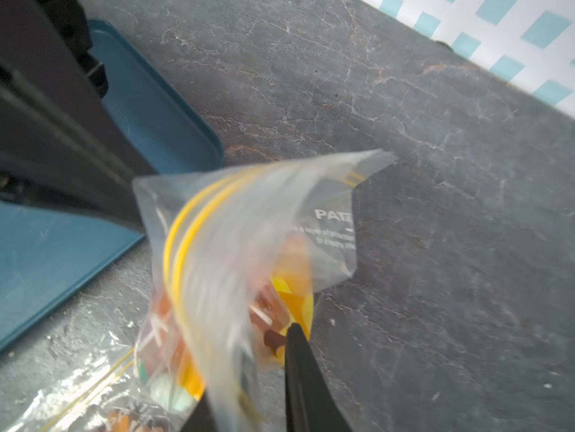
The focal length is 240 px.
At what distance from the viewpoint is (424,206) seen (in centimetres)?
25.4

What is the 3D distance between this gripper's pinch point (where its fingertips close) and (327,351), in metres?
0.118

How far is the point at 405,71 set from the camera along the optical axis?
322mm

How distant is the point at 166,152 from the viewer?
0.229 meters

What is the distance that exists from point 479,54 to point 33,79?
50.1 cm

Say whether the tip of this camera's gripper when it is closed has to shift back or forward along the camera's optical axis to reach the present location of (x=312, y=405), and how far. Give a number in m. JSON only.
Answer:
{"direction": "back", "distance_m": 0.033}

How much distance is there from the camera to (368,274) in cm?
22.2

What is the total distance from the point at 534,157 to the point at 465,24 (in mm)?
202

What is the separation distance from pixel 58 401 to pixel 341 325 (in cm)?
21.2

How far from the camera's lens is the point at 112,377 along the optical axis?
0.542ft

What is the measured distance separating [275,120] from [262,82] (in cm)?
5.5

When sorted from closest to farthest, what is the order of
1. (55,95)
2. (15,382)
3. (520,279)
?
(55,95)
(15,382)
(520,279)

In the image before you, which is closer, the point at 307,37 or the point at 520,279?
the point at 520,279

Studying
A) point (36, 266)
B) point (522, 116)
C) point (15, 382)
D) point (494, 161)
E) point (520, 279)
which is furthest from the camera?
point (522, 116)

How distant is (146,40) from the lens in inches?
11.24

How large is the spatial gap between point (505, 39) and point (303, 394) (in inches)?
18.93

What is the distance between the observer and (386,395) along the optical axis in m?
0.192

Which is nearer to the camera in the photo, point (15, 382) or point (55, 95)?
point (55, 95)

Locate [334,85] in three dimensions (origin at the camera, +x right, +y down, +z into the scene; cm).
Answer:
(5.5, -14.8, 29.7)

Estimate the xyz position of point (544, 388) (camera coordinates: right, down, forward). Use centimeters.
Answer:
(19.5, 12.3, 21.1)

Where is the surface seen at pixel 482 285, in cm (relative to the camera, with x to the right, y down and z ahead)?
(17.0, 5.7, 23.3)

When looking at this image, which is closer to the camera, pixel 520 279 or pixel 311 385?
pixel 311 385

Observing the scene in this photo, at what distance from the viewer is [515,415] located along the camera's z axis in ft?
0.659

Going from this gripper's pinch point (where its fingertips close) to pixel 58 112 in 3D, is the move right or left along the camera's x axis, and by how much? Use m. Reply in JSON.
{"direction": "left", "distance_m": 0.058}

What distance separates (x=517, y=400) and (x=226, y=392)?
0.249 metres

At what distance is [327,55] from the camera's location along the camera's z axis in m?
0.315

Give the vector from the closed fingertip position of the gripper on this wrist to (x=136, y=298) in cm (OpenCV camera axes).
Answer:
(-11.4, 1.4, 9.0)
